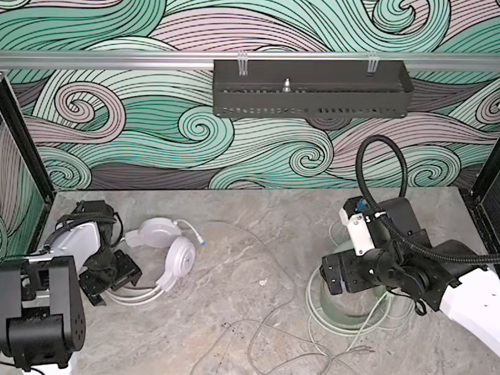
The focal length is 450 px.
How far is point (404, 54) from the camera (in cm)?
98.6
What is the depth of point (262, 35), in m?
0.965
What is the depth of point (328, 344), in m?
0.954
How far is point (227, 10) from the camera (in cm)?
91.7
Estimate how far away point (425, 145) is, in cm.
118.9
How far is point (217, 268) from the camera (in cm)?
108.6
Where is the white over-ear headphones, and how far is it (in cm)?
(158, 233), 106.9 cm
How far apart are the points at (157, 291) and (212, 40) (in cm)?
55.6
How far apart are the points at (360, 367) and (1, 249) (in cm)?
84.7
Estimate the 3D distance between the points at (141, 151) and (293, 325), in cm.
60.7
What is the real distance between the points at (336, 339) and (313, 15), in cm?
67.5
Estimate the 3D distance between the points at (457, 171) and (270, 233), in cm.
56.3
